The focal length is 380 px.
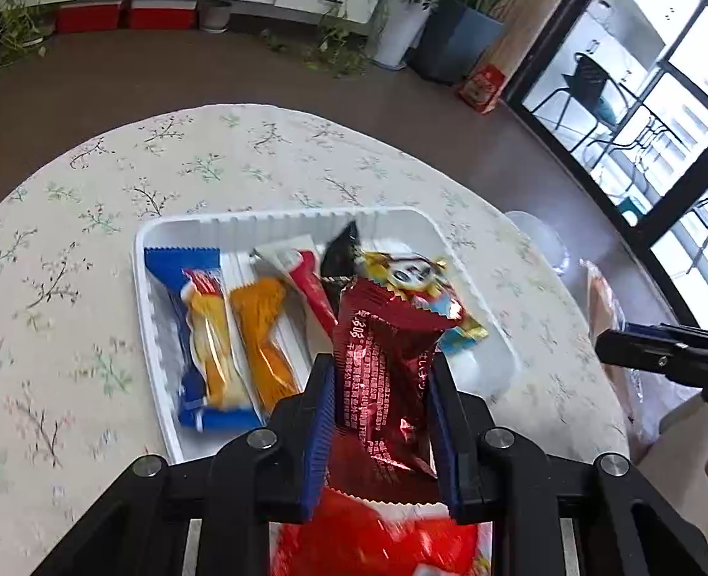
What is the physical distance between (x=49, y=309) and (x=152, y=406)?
0.12 metres

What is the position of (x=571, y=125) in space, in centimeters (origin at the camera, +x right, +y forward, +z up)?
(165.7, 242.2, 123.1)

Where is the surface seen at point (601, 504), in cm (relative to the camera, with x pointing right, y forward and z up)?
(4.7, 5.5, -4.3)

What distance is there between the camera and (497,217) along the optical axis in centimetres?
53.2

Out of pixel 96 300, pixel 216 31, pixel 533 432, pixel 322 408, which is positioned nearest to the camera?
pixel 322 408

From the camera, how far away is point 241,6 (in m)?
1.57

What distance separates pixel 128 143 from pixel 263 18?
187.6cm

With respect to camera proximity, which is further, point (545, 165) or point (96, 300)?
point (545, 165)

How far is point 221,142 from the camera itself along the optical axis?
40.4 centimetres

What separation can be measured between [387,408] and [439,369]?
0.02 meters

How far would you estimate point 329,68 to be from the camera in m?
1.69

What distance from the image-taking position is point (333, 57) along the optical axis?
1.69m

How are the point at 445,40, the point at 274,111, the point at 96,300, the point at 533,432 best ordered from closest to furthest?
the point at 96,300, the point at 533,432, the point at 274,111, the point at 445,40

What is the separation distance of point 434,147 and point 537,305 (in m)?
1.36

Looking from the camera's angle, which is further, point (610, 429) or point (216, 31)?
point (216, 31)

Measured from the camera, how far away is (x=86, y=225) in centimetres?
28.8

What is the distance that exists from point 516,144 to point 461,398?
2.40 metres

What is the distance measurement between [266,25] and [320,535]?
7.224 feet

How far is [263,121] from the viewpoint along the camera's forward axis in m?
0.45

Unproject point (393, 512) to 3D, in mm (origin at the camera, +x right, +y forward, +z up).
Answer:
(26, 242, -161)

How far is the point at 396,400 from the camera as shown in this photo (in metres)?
0.11

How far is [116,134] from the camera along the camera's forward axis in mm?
357

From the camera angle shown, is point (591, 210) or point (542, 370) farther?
point (591, 210)
